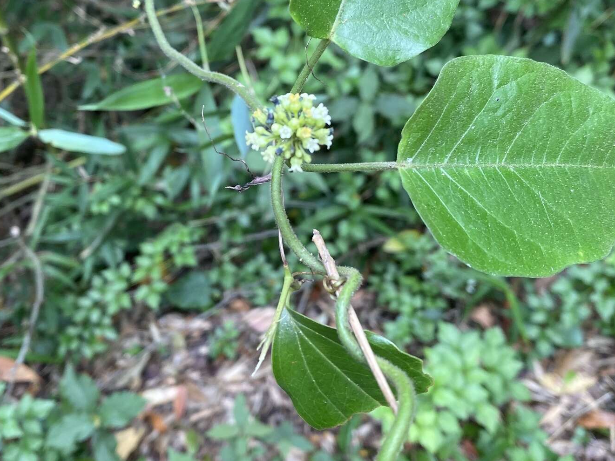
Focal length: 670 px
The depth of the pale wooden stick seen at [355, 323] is seven inches.
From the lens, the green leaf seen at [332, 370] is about eight inches away.
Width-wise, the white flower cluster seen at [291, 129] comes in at one inch.
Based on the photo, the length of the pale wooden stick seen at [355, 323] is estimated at two inches.
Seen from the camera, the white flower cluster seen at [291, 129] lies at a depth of eight inches.
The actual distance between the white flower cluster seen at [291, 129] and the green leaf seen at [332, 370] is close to three inches.
